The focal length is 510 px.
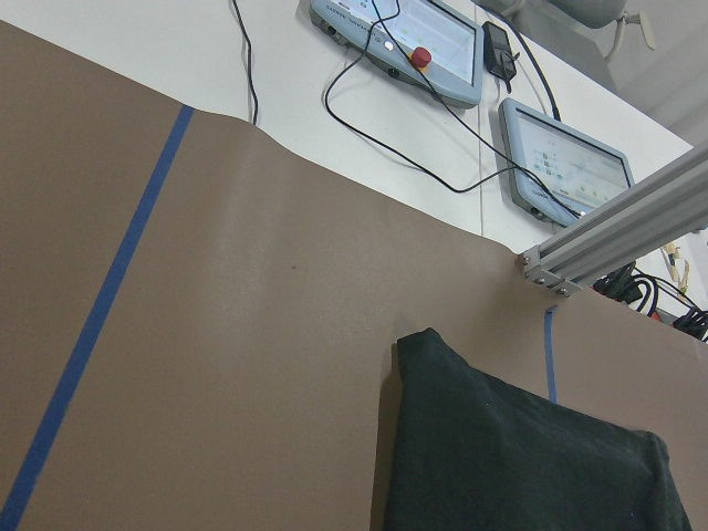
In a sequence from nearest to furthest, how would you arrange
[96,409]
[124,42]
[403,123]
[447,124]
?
[96,409], [124,42], [403,123], [447,124]

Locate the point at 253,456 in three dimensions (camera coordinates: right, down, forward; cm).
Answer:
(-6.6, 12.3, 33.7)

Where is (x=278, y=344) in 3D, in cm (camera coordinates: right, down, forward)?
(-5.7, 5.6, 38.1)

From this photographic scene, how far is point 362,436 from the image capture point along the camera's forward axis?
1.252 feet

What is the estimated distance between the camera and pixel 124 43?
1.865 feet

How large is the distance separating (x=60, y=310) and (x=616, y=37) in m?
2.459

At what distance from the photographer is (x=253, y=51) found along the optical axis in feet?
2.183

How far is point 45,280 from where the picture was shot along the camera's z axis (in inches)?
12.74

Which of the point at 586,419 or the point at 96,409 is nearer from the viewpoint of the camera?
the point at 96,409

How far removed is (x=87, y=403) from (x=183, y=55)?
1.463 feet

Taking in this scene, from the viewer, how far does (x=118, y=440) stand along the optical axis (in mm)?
304

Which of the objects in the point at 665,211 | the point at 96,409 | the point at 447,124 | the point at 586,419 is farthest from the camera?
the point at 447,124

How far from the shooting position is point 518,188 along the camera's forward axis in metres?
0.771

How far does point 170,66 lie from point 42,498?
0.474 meters

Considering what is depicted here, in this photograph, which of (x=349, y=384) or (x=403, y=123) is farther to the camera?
(x=403, y=123)

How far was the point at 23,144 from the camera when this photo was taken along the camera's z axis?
356 millimetres

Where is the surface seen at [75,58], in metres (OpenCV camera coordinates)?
(-0.221, -0.167, 0.406)

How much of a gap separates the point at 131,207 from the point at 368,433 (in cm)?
24.1

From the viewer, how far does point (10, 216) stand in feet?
1.084

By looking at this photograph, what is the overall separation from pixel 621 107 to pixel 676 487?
900 millimetres

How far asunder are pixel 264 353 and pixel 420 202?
0.383 meters

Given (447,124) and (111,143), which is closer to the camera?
(111,143)

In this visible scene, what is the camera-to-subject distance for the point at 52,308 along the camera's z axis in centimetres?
31.8
